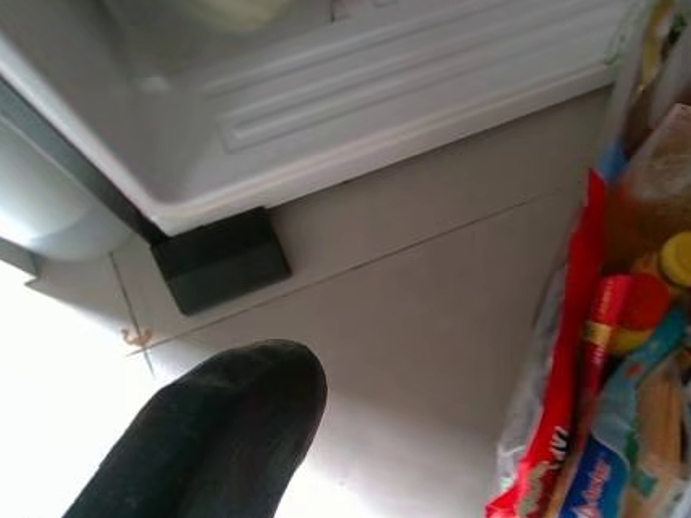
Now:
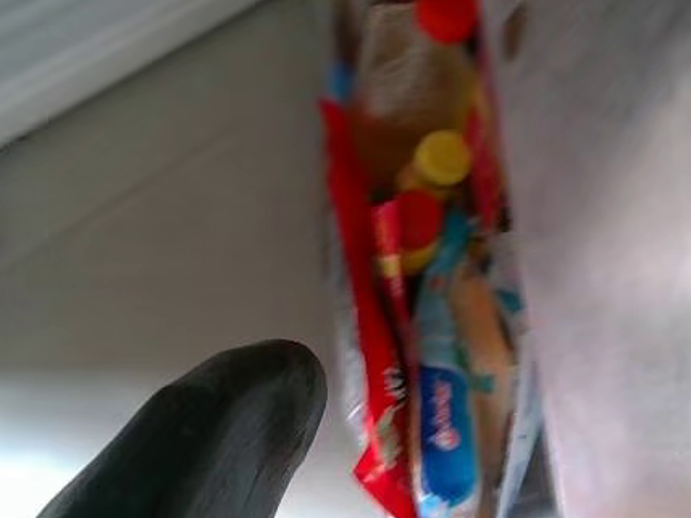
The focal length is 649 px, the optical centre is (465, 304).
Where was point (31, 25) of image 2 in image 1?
[394, 93]
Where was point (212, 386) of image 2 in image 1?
on the gripper
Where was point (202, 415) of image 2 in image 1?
on the gripper
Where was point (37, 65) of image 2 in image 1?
[389, 126]
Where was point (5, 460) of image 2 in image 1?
hidden
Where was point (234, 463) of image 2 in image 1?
on the gripper
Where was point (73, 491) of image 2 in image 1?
on the gripper
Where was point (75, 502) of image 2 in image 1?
on the gripper
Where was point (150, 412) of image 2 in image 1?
on the gripper
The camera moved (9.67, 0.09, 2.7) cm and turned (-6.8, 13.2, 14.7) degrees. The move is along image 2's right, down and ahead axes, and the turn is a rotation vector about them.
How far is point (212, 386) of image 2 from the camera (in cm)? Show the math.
Same point in image 1: it moves with the camera, so can't triangulate
Depth by eye ≈ 7.7 cm
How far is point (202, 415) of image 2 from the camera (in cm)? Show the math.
Same point in image 1: it moves with the camera, so can't triangulate
Depth by eye ≈ 7.1 cm
